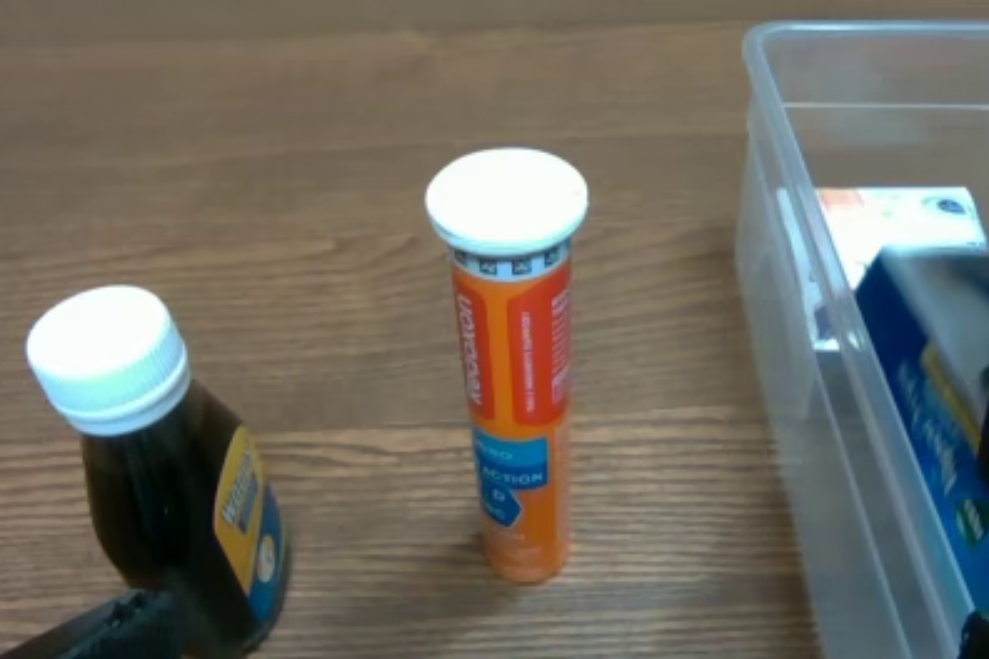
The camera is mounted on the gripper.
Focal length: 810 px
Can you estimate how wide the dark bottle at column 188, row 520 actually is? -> About 4.3 centimetres
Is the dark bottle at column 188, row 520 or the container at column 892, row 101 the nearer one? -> The dark bottle
